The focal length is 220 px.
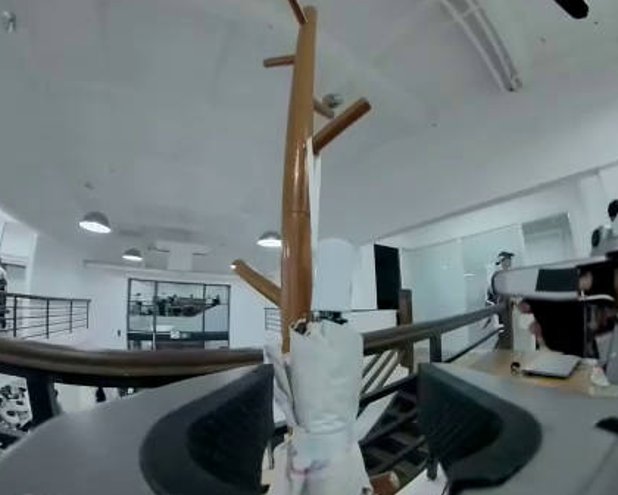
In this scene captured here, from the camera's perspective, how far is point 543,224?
268.7cm

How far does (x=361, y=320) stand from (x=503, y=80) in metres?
3.43

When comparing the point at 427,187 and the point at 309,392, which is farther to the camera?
the point at 427,187

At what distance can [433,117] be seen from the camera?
271.8 centimetres

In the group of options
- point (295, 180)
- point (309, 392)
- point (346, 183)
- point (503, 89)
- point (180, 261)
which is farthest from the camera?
point (180, 261)

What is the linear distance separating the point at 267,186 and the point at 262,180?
8.21 inches

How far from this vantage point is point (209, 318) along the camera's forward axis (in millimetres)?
6940

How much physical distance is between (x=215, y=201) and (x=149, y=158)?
1.61 metres

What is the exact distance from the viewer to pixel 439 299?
4203 millimetres

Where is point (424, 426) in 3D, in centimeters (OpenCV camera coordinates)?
(4.4, 7.3, 6.7)

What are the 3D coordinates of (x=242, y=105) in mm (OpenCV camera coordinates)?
(-931, -1877, 2691)

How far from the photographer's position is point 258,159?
3.69m

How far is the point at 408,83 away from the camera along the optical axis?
2277mm

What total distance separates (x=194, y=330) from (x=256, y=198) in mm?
4840

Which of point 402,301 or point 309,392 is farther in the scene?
point 402,301

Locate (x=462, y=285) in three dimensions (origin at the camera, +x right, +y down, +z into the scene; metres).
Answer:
(3.108, 0.758, 3.816)

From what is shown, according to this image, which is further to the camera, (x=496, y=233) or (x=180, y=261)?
(x=180, y=261)

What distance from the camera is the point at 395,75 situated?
2.21 m

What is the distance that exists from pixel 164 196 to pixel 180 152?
4.652ft

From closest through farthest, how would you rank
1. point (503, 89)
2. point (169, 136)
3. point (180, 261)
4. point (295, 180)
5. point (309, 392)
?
point (309, 392), point (295, 180), point (503, 89), point (169, 136), point (180, 261)

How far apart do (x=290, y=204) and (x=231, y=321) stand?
25.868 ft

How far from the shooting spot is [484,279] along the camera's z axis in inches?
135.71

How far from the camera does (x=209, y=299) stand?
23.165 feet
